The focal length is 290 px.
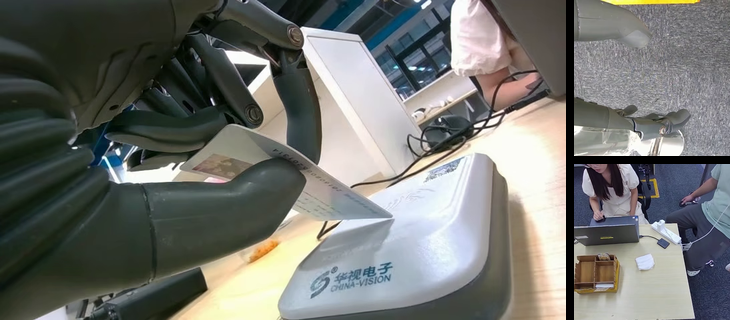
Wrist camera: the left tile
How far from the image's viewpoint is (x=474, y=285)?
7.8 centimetres

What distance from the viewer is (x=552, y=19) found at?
0.259m

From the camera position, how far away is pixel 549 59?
27.1 cm

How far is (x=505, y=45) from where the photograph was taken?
0.637 metres

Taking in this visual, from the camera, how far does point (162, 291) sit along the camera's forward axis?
40.0 cm

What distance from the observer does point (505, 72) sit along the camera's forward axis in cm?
66.8

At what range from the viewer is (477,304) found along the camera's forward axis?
3.03 inches

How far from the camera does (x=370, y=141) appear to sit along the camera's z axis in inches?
14.94
